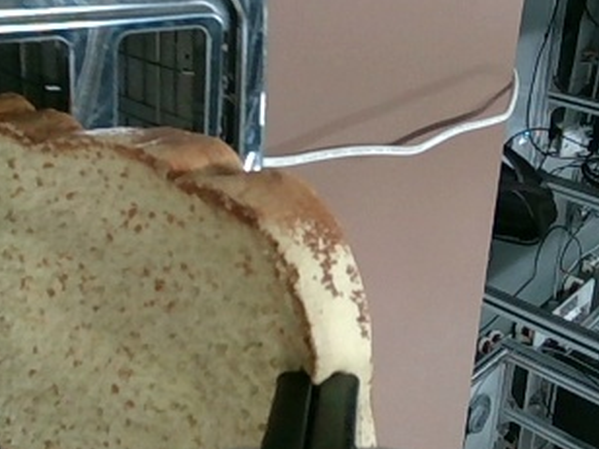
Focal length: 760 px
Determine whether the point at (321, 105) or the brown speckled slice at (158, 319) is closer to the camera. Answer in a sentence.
I'd say the brown speckled slice at (158, 319).

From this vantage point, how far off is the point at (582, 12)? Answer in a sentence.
It's roughly 2341 millimeters from the lens.

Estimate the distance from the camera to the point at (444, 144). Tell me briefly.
Around 728 millimeters.

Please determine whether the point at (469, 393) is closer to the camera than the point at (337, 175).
No

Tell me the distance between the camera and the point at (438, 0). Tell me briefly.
Maybe 644 millimeters.

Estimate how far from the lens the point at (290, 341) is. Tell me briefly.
Estimated at 157 millimeters.

